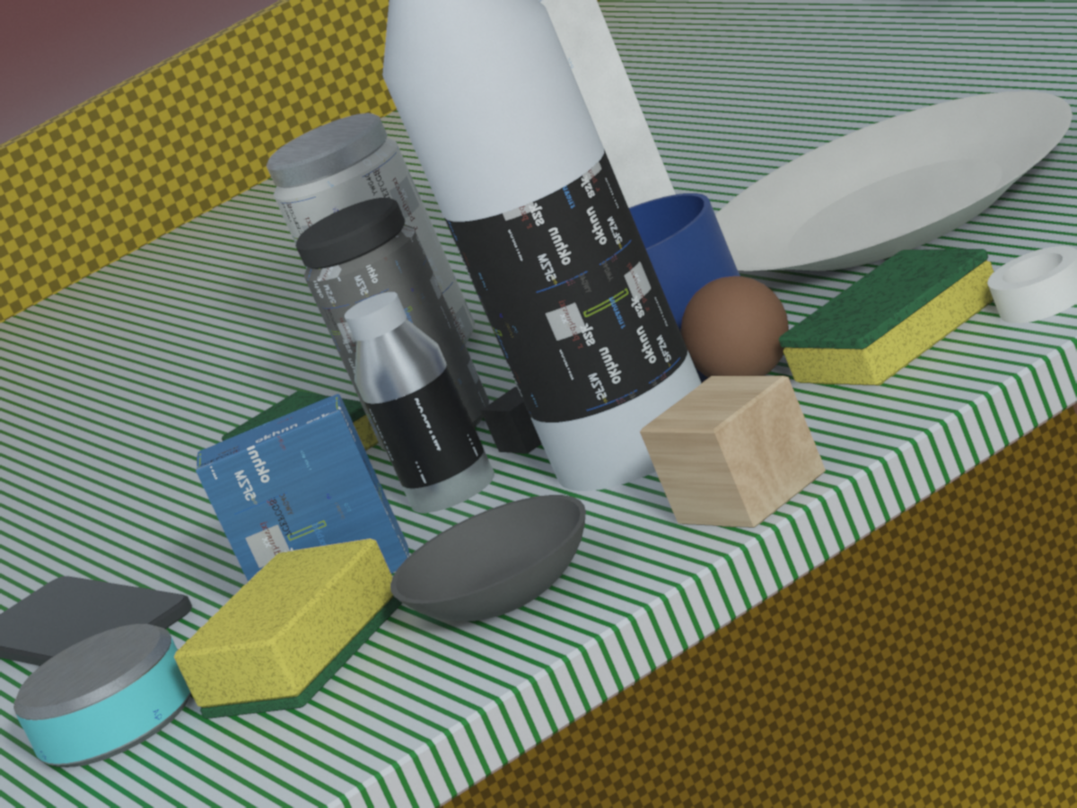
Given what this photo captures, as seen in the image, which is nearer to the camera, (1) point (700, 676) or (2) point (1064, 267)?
(2) point (1064, 267)

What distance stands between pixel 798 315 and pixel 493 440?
0.593 feet

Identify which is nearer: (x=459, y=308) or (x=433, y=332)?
(x=433, y=332)

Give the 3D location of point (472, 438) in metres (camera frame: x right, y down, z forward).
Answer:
(-0.035, 0.018, 1.709)

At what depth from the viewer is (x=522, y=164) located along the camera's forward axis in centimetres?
158.0

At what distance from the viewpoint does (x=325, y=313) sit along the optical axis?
1784 millimetres

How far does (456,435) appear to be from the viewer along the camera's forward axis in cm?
169.9

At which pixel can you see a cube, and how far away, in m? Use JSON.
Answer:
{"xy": [732, 451], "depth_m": 1.505}

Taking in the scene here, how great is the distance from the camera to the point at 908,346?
1.629 metres

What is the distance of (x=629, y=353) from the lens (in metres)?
1.617

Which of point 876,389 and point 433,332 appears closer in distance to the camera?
point 876,389

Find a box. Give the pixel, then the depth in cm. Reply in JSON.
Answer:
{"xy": [298, 488], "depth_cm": 163.1}

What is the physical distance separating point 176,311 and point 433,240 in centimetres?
41.4

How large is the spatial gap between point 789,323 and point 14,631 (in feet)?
1.500

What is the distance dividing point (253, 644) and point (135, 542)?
1.140 feet

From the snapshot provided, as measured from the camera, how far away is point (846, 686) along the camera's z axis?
9.432ft

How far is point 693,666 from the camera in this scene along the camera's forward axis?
279.9 centimetres

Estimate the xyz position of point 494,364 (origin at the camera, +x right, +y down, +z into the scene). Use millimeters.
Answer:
(-26, -24, 1900)

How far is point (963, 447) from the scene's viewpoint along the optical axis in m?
1.551
